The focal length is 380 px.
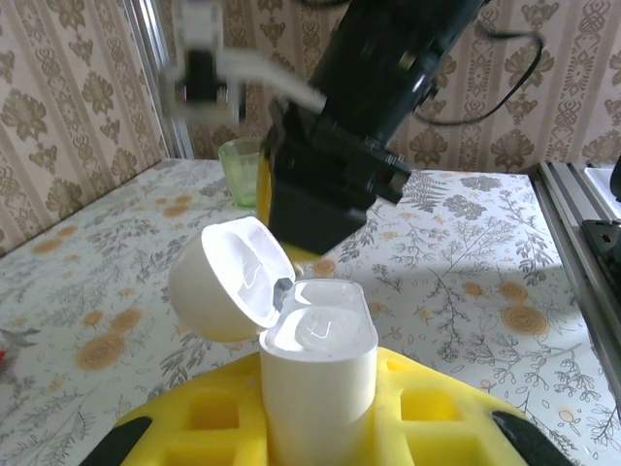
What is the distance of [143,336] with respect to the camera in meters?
0.370

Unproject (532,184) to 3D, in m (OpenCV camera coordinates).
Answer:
(0.348, -0.078, 0.598)

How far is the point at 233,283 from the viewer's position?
2.48 inches

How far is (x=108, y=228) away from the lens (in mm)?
567

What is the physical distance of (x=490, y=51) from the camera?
587 millimetres

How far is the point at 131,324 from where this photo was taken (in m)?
0.386

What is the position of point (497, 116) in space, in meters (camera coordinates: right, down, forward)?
(0.308, -0.197, 0.630)

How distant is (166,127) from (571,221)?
0.763 m

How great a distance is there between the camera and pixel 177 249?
501 mm

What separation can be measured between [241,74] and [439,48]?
3.76 inches

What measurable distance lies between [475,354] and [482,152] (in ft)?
1.493

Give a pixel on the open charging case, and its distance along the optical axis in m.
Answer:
(315, 331), 0.068 m

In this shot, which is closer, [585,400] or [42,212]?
[585,400]

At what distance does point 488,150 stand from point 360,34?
56.4cm

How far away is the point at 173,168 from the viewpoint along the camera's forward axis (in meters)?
0.763

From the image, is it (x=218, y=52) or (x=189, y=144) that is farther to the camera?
(x=189, y=144)

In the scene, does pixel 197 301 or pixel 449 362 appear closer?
pixel 197 301

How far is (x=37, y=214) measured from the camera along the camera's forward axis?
578 millimetres

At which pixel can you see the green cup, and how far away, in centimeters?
(240, 170), 54.2 centimeters
